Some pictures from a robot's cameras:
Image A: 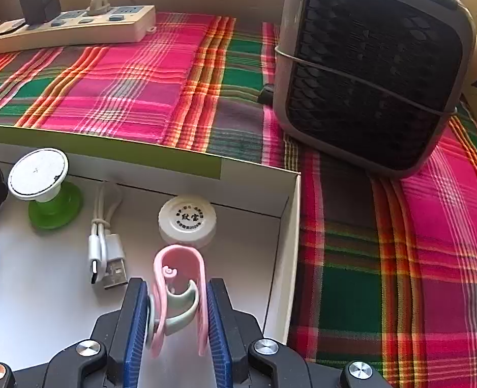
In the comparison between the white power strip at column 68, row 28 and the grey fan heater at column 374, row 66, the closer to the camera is the grey fan heater.
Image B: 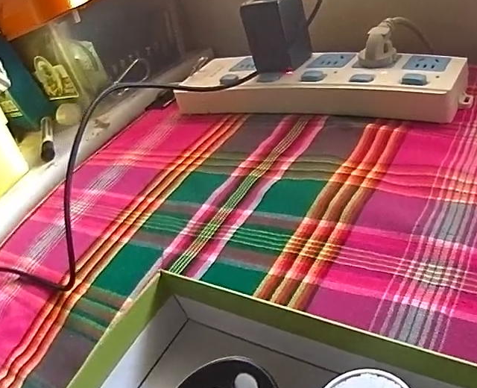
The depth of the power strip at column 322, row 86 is 34.5 centimetres.
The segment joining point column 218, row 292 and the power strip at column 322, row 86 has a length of 21.4 centimetres.
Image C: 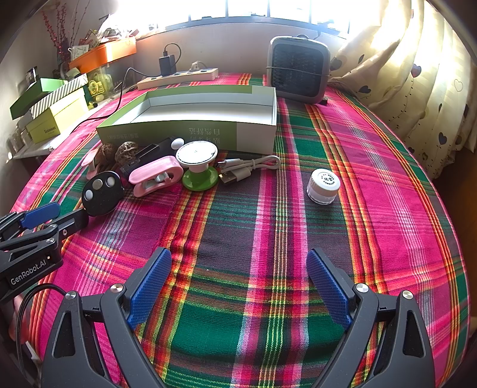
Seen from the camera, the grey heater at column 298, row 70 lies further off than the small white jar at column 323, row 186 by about 11.9 centimetres.
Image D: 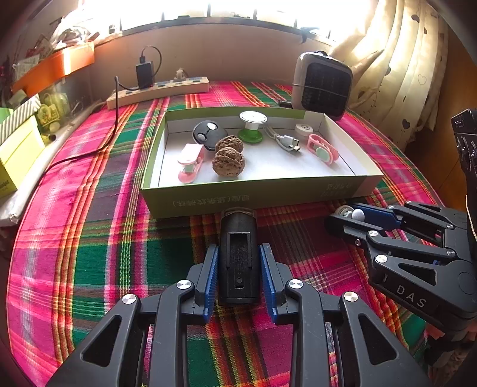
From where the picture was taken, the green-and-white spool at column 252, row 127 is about 21.1 centimetres away.
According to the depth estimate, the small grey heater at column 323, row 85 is 25.9 centimetres from the camera.
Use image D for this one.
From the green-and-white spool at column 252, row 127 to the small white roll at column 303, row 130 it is 7.5 centimetres.
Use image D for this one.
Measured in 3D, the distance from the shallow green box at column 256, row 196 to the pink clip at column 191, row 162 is 6.3 centimetres.
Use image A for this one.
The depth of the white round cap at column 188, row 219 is 14.0 centimetres.
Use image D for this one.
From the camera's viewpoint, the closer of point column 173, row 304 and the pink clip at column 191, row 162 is point column 173, row 304.
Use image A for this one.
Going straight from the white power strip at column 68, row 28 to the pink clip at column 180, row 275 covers 33.1 centimetres.
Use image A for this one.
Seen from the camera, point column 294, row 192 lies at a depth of 14.3 centimetres.
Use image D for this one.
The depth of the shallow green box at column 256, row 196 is 14.3 centimetres.
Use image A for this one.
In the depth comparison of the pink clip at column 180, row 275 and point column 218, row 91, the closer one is the pink clip at column 180, row 275.
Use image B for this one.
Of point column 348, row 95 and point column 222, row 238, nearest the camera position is point column 222, row 238.
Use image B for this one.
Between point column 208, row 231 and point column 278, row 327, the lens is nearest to point column 278, row 327.
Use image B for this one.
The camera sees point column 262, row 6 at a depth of 35.5 centimetres.
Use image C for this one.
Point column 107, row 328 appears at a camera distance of 4.1 centimetres.
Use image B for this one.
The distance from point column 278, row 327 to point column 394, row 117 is 20.8 centimetres.
